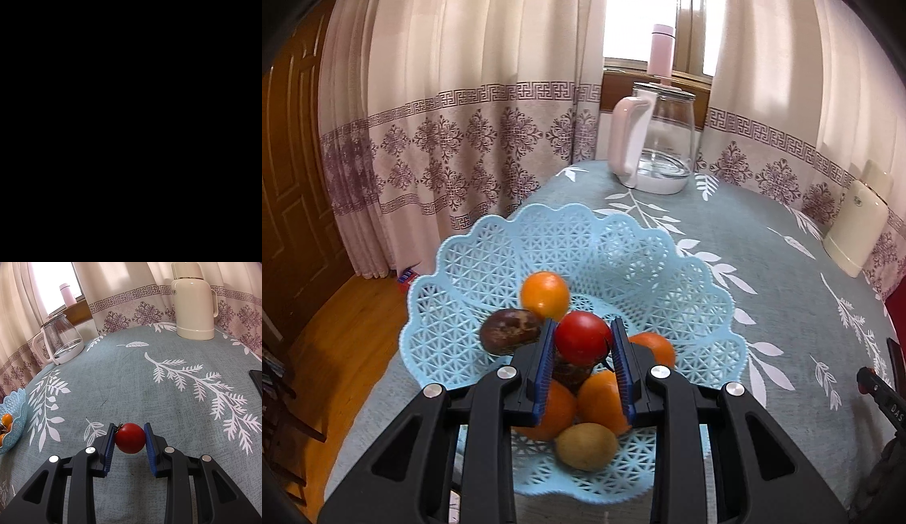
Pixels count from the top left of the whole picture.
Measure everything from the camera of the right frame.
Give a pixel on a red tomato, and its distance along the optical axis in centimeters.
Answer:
(583, 338), 10.7 centimeters

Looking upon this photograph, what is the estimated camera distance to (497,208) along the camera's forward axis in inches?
27.93

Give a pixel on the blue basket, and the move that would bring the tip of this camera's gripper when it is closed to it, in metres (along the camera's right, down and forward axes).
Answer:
[487, 257], offset (-0.074, -0.040, 0.056)

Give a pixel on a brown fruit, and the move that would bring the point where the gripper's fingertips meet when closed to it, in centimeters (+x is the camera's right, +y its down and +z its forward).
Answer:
[510,330], offset (-4.1, 0.3, 0.4)

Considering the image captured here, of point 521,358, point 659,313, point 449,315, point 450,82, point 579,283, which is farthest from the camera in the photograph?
point 450,82

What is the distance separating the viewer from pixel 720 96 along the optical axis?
0.39m

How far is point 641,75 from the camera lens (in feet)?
1.57

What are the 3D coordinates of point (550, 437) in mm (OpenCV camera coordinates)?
(-15, 84, 99)

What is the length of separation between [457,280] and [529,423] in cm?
12.6

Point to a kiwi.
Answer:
(585, 445)

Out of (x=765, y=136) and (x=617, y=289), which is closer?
(x=617, y=289)

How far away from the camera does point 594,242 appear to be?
0.23 m

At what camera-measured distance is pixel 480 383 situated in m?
0.07

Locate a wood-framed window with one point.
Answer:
(636,36)

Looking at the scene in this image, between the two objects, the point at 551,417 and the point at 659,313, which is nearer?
the point at 551,417

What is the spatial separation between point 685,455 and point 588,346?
0.07m

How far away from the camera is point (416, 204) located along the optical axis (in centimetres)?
87.2

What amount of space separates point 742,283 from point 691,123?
290 mm

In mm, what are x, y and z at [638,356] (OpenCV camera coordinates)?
(22, 35, 89)

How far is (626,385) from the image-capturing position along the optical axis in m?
0.07

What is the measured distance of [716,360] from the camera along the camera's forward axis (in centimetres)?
13.9

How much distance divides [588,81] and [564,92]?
0.07 metres
